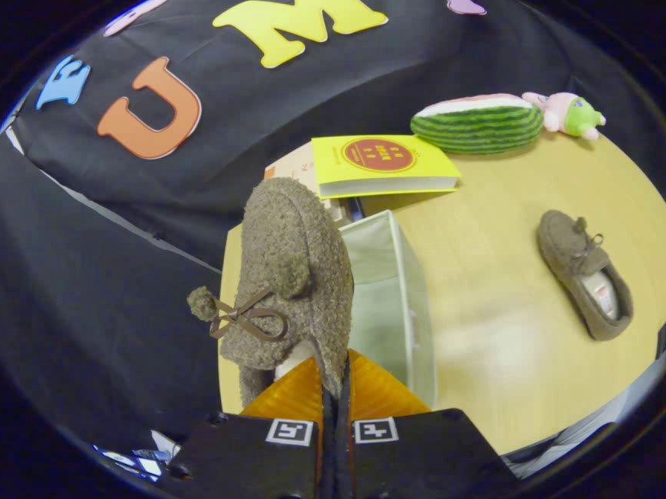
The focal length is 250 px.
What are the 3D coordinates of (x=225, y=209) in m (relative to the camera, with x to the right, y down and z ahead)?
(-0.355, -0.151, 0.748)

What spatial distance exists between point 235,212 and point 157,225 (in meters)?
0.323

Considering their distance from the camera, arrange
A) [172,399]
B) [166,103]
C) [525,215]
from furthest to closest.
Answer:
[172,399] > [166,103] > [525,215]

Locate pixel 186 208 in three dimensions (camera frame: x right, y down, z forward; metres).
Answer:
(-0.488, -0.157, 0.709)

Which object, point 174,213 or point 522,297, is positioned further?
point 174,213

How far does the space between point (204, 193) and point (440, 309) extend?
0.730m

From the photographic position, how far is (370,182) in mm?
395

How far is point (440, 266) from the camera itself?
1.243ft

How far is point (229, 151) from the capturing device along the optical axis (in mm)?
590

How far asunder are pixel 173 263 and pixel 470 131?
39.45 inches

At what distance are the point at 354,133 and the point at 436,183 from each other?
326 millimetres

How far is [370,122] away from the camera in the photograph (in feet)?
1.910

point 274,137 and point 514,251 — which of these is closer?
point 514,251

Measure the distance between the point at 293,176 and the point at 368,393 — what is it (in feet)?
1.663

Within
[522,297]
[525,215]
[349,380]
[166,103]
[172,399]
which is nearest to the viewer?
[349,380]

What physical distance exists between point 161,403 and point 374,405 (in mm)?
890

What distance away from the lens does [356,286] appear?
1.379 ft

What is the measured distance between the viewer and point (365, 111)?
21.70 inches

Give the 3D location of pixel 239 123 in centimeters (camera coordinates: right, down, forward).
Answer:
(-24.4, -37.9, 52.9)

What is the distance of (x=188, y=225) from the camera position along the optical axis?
2.498ft

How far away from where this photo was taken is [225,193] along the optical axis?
0.700 m

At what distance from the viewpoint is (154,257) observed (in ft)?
2.346
